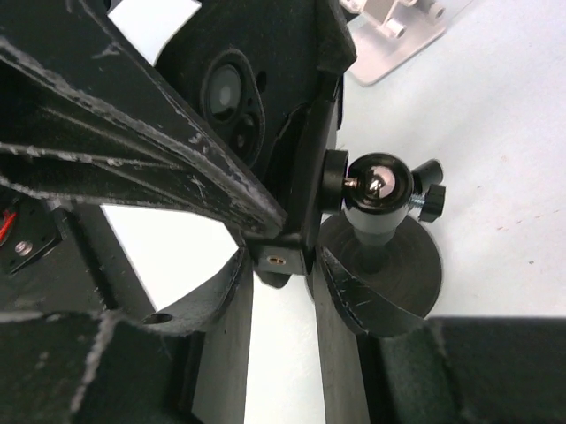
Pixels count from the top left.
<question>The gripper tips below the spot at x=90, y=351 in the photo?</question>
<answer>no</answer>
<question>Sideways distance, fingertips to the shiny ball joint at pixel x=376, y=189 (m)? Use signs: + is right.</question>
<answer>+0.037</answer>
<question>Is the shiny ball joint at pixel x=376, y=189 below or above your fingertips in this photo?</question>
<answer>above</answer>
